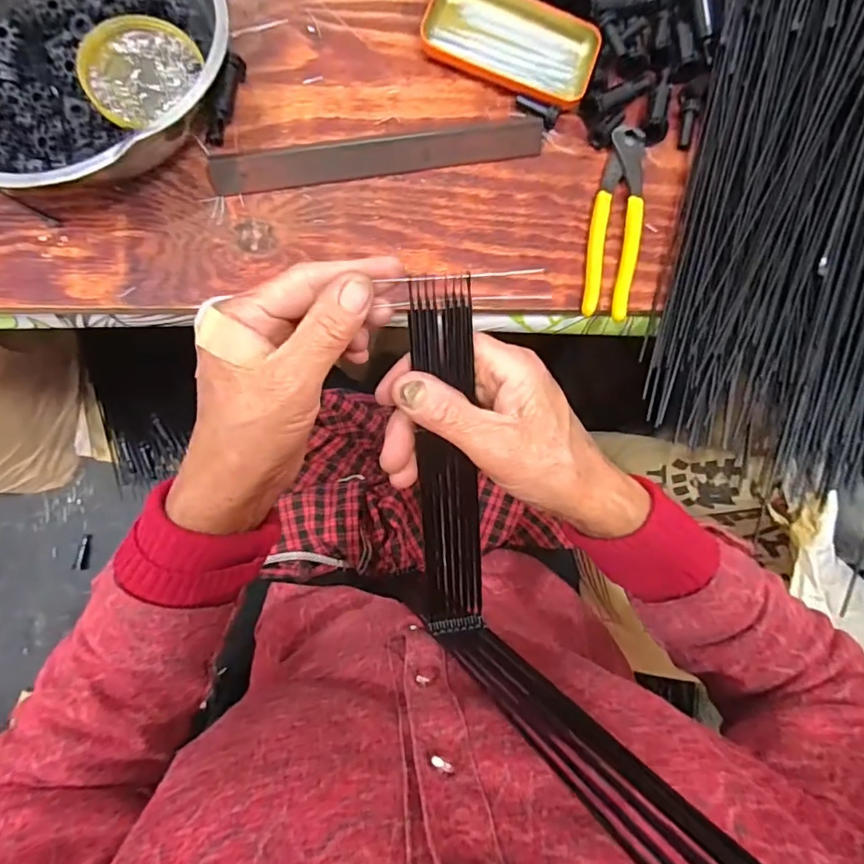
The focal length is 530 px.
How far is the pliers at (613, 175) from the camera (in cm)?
44.6
